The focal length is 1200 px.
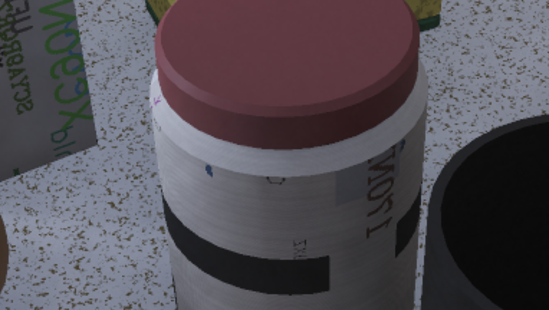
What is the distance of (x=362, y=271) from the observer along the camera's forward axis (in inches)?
13.88

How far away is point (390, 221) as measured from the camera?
0.35m

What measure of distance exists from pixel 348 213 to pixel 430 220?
0.160 ft

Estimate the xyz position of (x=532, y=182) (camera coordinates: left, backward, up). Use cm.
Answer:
(-6.8, -32.7, -0.7)

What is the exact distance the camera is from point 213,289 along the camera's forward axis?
0.36 metres

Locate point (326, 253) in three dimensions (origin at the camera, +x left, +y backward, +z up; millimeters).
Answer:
(-15, -341, -28)

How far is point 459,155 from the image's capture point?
1.000 ft

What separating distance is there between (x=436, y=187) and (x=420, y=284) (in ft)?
0.42

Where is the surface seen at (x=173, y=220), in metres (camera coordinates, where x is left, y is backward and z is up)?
(0.030, -0.360, -0.020)

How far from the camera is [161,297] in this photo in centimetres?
41.6

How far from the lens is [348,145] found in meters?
0.32

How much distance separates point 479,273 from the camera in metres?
0.34

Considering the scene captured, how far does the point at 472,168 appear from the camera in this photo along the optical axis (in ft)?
1.01

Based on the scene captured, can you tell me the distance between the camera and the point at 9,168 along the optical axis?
0.46 meters
